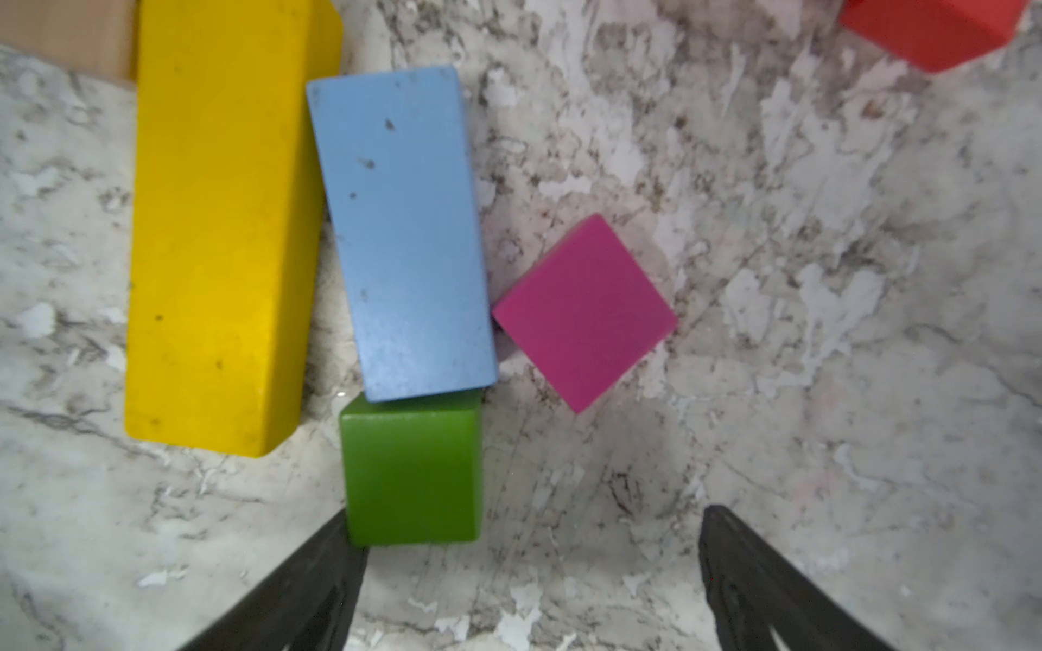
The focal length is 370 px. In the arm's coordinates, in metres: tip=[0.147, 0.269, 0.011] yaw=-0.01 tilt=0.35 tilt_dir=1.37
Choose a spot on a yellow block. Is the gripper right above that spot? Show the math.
Yellow block: pixel (229, 182)
Going straight down, the gripper lands at: (524, 516)
Offset right in the picture ≈ -0.060 m
Offset up in the picture ≈ 0.078 m
Picture right, in the arm's axes = (cos(yaw), sin(yaw)) = (cos(-0.01), sin(-0.01)) = (1.000, -0.010)
Picture up, in the arm's axes = (-sin(yaw), cos(yaw)) = (0.010, 1.000)
Move = offset right * picture right + offset up * picture up = -0.060 * (1.000, -0.010) + 0.078 * (0.010, 1.000) = (-0.059, 0.079) m
Goal = tip + move = (0.147, 0.269) + (-0.059, 0.079) = (0.088, 0.348) m
Distance to move = sqrt((-0.059)^2 + 0.079^2) = 0.099 m
Lined up (within 0.02 m)? 0.099 >= 0.02, so no
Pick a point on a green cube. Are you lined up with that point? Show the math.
Green cube: pixel (410, 441)
Going straight down, the gripper lands at: (524, 516)
Offset right in the picture ≈ -0.026 m
Offset up in the picture ≈ 0.028 m
Picture right, in the arm's axes = (cos(yaw), sin(yaw)) = (cos(-0.01), sin(-0.01)) = (1.000, -0.010)
Picture up, in the arm's axes = (-sin(yaw), cos(yaw)) = (0.010, 1.000)
Move = offset right * picture right + offset up * picture up = -0.026 * (1.000, -0.010) + 0.028 * (0.010, 1.000) = (-0.026, 0.028) m
Goal = tip + move = (0.147, 0.269) + (-0.026, 0.028) = (0.121, 0.297) m
Distance to move = sqrt((-0.026)^2 + 0.028^2) = 0.038 m
Lined up (within 0.02 m)? 0.038 >= 0.02, so no
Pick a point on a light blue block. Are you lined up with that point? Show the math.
Light blue block: pixel (388, 120)
Going straight down, the gripper lands at: (524, 516)
Offset right in the picture ≈ -0.028 m
Offset up in the picture ≈ 0.089 m
Picture right, in the arm's axes = (cos(yaw), sin(yaw)) = (cos(-0.01), sin(-0.01)) = (1.000, -0.010)
Picture up, in the arm's axes = (-sin(yaw), cos(yaw)) = (0.010, 1.000)
Move = offset right * picture right + offset up * picture up = -0.028 * (1.000, -0.010) + 0.089 * (0.010, 1.000) = (-0.027, 0.089) m
Goal = tip + move = (0.147, 0.269) + (-0.027, 0.089) = (0.120, 0.358) m
Distance to move = sqrt((-0.027)^2 + 0.089^2) = 0.093 m
Lined up (within 0.02 m)? 0.093 >= 0.02, so no
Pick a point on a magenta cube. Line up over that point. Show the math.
Magenta cube: pixel (584, 313)
Going straight down, the gripper lands at: (524, 516)
Offset right in the picture ≈ 0.011 m
Offset up in the picture ≈ 0.054 m
Picture right, in the arm's axes = (cos(yaw), sin(yaw)) = (cos(-0.01), sin(-0.01)) = (1.000, -0.010)
Picture up, in the arm's axes = (-sin(yaw), cos(yaw)) = (0.010, 1.000)
Move = offset right * picture right + offset up * picture up = 0.011 * (1.000, -0.010) + 0.054 * (0.010, 1.000) = (0.012, 0.054) m
Goal = tip + move = (0.147, 0.269) + (0.012, 0.054) = (0.159, 0.323) m
Distance to move = sqrt(0.012^2 + 0.054^2) = 0.055 m
Lined up to begin with (within 0.02 m)? 0.055 >= 0.02, so no
